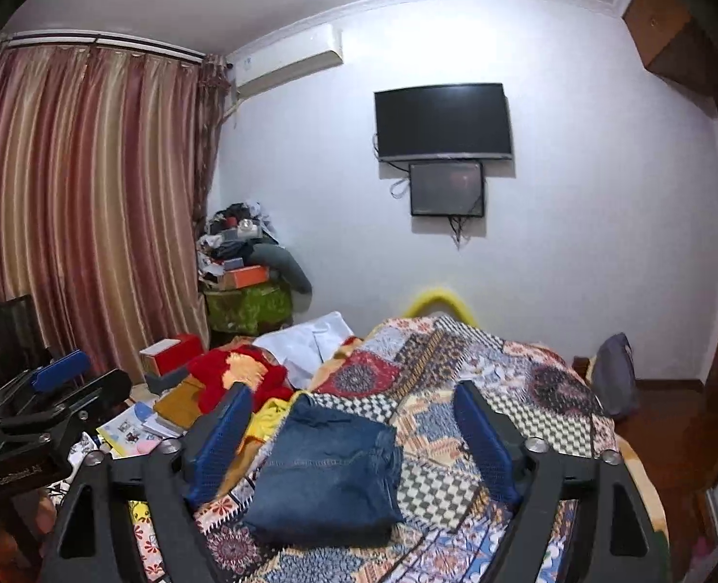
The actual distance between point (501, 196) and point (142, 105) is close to 232.2 cm.
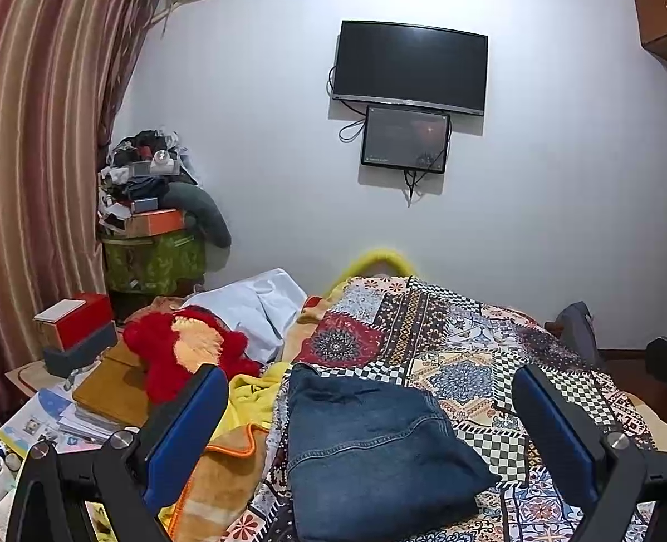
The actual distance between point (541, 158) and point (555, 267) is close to 61.0 cm.
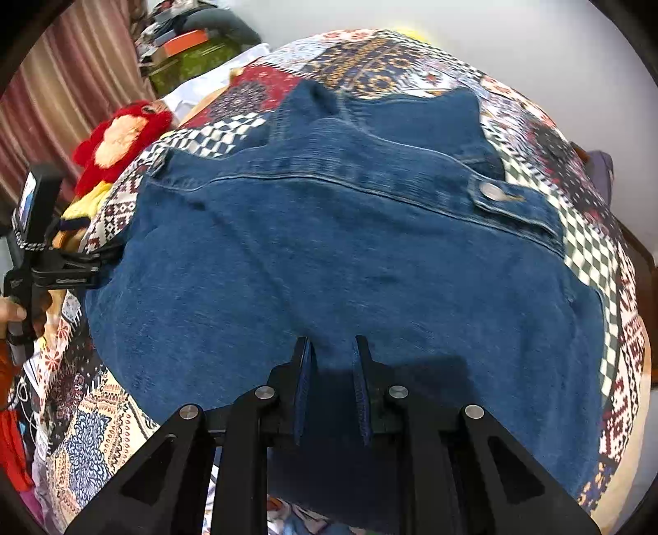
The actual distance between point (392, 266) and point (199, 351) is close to 11.3 cm.
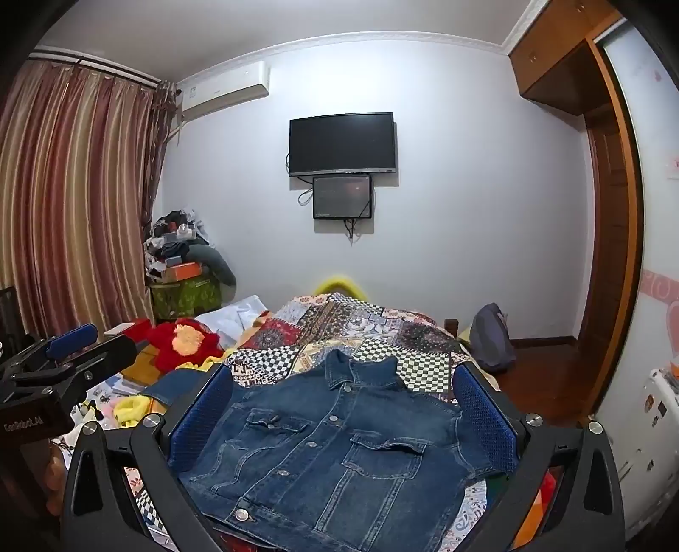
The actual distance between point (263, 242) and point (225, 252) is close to 37.1 cm.
